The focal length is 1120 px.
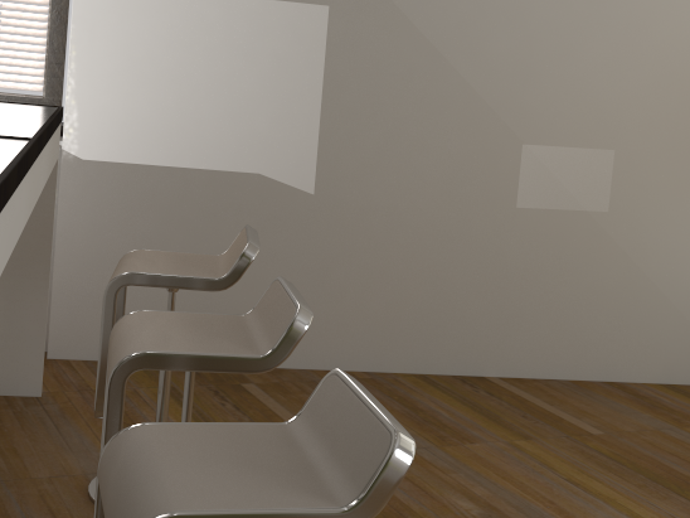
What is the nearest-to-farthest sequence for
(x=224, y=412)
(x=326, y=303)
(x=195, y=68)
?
(x=224, y=412) → (x=195, y=68) → (x=326, y=303)

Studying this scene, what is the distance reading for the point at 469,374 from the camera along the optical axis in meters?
5.34

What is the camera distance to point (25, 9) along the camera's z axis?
4.91 metres

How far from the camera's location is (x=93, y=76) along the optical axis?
15.5 ft

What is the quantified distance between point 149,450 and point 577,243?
3.77 metres

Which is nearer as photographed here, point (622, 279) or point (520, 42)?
point (520, 42)

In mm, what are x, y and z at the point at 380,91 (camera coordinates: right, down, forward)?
(162, -755, 4996)

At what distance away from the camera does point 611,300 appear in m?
5.42

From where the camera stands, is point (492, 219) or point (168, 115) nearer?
point (168, 115)

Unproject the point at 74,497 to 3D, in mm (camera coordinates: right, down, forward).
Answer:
(-831, 730, 3493)

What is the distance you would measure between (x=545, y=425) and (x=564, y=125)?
1424 mm

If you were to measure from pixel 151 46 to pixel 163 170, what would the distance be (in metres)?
0.54

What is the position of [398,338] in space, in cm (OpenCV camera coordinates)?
(25, 37, 524)

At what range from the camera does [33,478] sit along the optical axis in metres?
3.61

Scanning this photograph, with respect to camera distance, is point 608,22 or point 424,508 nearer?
point 424,508

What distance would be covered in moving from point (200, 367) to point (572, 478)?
6.80 ft

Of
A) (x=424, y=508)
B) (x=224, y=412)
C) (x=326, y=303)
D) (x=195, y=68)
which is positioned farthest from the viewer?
(x=326, y=303)

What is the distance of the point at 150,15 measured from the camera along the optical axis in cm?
473

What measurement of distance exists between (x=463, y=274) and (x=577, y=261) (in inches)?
22.3

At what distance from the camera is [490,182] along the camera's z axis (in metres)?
5.18

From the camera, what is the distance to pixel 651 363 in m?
5.52

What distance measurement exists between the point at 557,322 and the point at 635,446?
0.97 metres

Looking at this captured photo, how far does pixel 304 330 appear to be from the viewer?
98.2 inches
